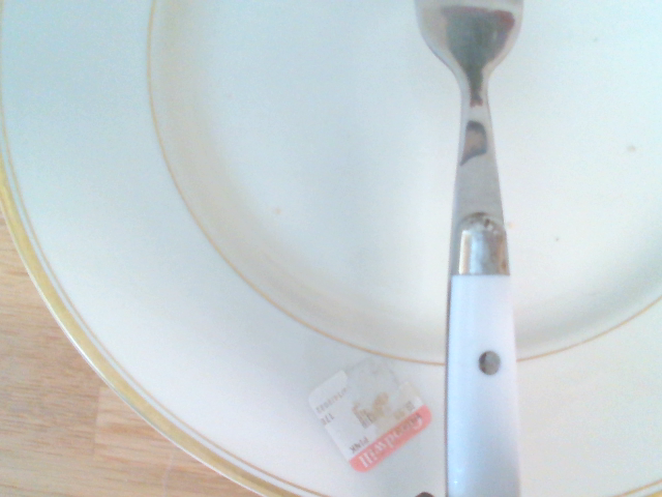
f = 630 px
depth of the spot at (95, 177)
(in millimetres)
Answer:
178 mm
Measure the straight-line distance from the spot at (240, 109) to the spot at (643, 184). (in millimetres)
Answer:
123 mm
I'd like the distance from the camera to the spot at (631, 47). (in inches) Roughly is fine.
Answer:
7 in
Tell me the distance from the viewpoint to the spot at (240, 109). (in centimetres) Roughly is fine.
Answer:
19 cm
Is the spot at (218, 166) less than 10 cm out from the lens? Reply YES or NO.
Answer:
NO
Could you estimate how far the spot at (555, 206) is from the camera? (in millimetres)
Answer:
190 mm
